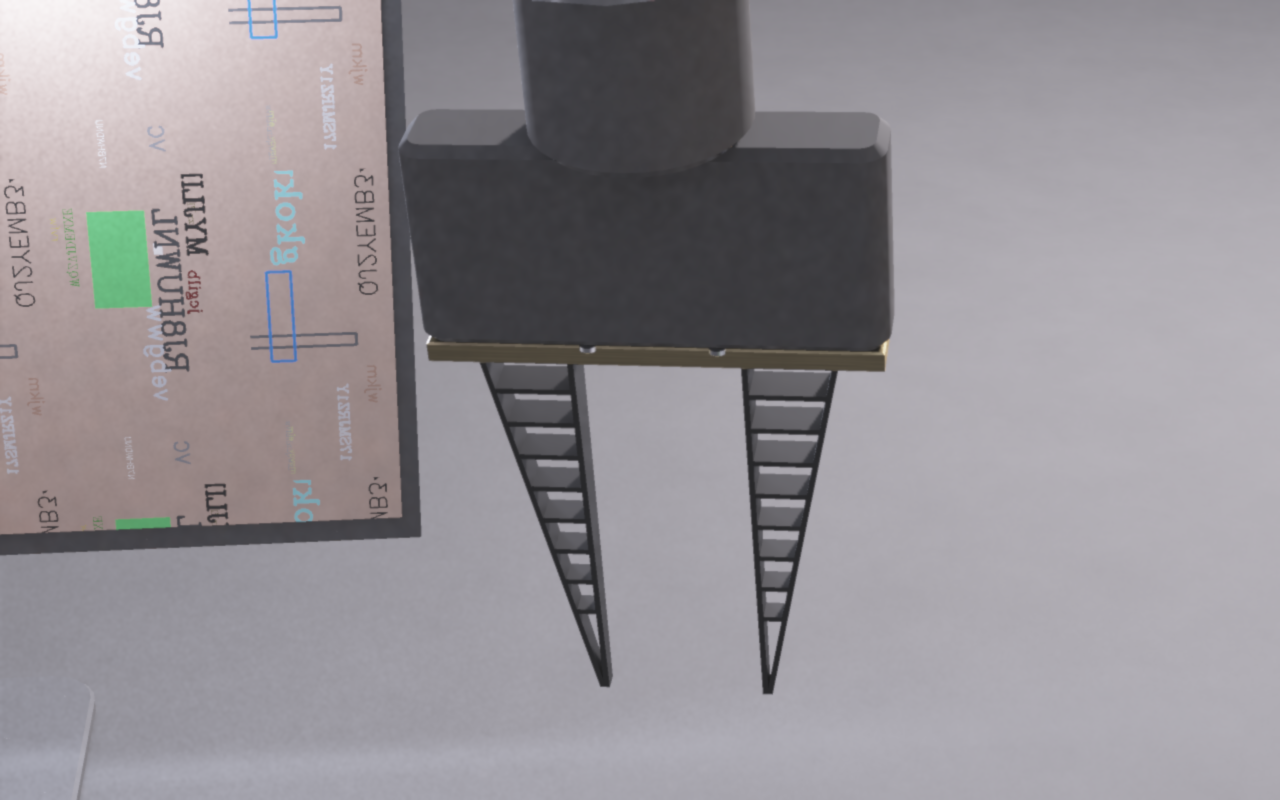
- How far is pixel 175,279 from me, looking through this camera? (in metres)
- The z-distance from the camera to pixel 175,279 is 1.14 meters.
- What's the camera's distance to pixel 46,732? (in metres)
- Seen from the camera, pixel 46,732 lies at a depth of 1.27 meters.
- Which is nearer in depth, pixel 885,393 or pixel 929,112?
- Of pixel 929,112 and pixel 885,393, the one nearer the lens is pixel 885,393.
- camera to pixel 1151,347 distance pls
(in metres)
- The scene depth at pixel 1151,347 is 1.74 meters.
- Camera distance of pixel 201,326? (in metres)
- Pixel 201,326 sits 1.15 meters from the camera.
- Give me the depth of pixel 123,558. (in metres)
- Pixel 123,558 is at a depth of 1.46 meters.
